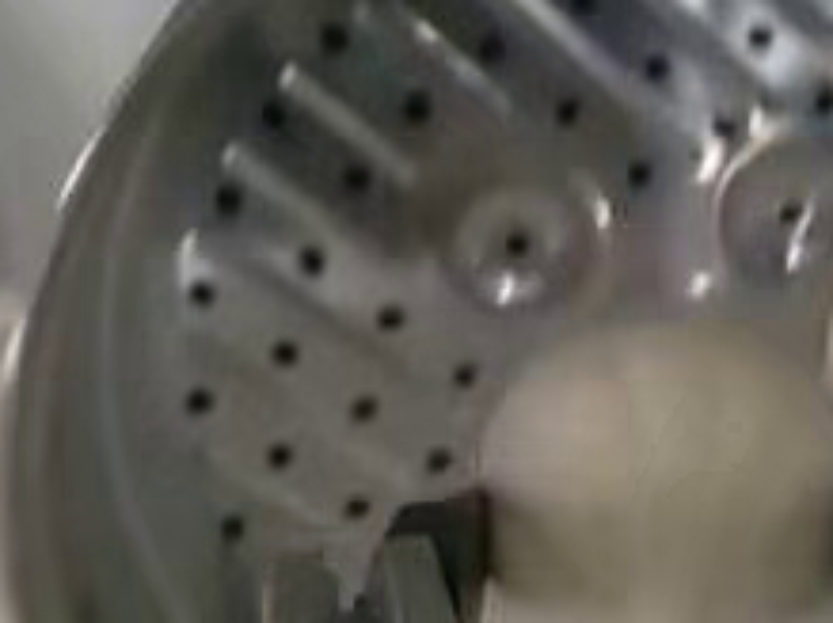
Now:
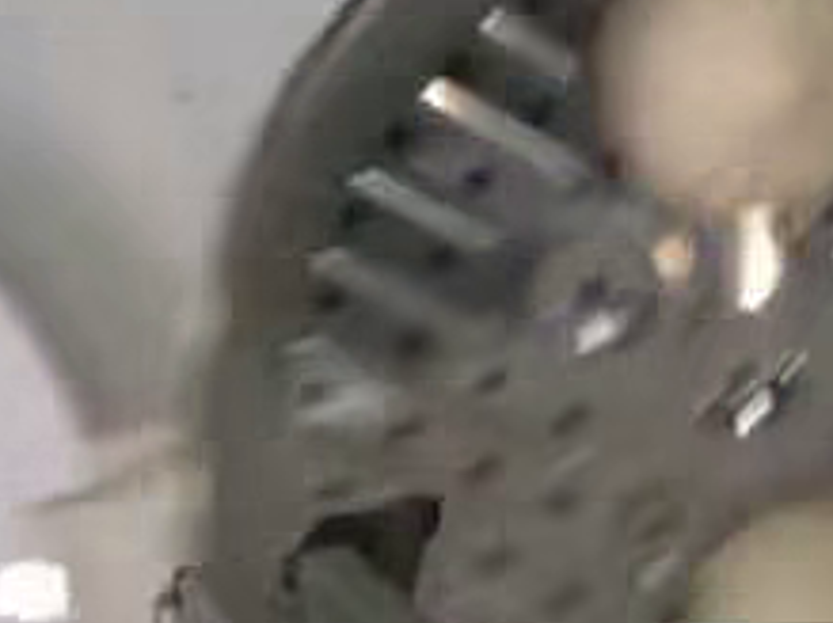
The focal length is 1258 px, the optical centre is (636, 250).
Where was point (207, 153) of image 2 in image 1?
[149, 8]
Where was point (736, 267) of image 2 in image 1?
[674, 252]
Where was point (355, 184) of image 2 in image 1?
[282, 79]
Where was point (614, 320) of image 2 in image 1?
[533, 282]
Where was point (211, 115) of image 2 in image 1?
out of view
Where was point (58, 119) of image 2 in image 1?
out of view
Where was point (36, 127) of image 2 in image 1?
out of view
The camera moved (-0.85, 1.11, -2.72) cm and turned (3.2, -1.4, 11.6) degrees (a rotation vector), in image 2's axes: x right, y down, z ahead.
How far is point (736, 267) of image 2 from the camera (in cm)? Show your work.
Same point in image 1: (674, 252)
Lens distortion: small
Without the rotation = (674, 252) rotated by (-3.2, 1.4, -11.6) degrees = (711, 311)
Shift in y = 311 - 267 = 44 px
Pixels from centre = 311 - 250 = 61 px
Depth = (focal length · move down - pixels from centre · move ahead) / shift = (1258 · 1.11 - 61 · (-2.72)) / 44 = (1396.38 - (-165.92)) / 44 = 1562.3 / 44 = 35.5 cm
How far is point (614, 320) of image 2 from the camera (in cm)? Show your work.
Same point in image 1: (533, 282)
Lens distortion: small
Without the rotation = (533, 282) rotated by (-3.2, 1.4, -11.6) degrees = (579, 369)
Shift in y = 369 - 320 = 49 px
Pixels from centre = 369 - 250 = 119 px
Depth = (focal length · move down - pixels from centre · move ahead) / shift = (1258 · 1.11 - 119 · (-2.72)) / 49 = (1396.38 - (-323.68)) / 49 = 1720.06 / 49 = 35.1 cm
